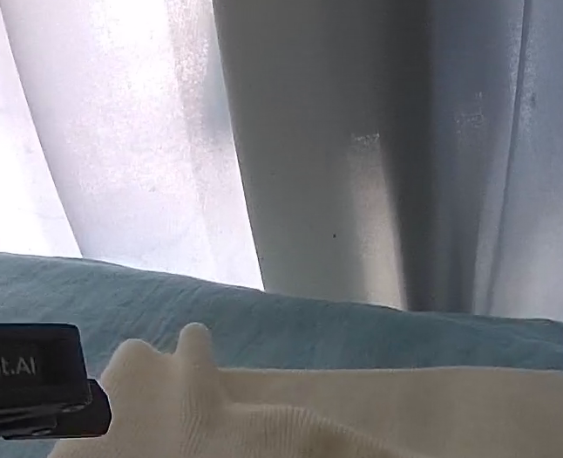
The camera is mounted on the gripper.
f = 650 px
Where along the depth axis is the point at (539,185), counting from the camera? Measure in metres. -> 0.333 metres
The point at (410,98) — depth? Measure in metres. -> 0.333 metres
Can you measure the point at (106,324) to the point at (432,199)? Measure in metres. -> 0.198 metres
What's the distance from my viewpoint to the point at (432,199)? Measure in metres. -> 0.357 metres
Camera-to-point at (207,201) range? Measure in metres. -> 0.427 metres
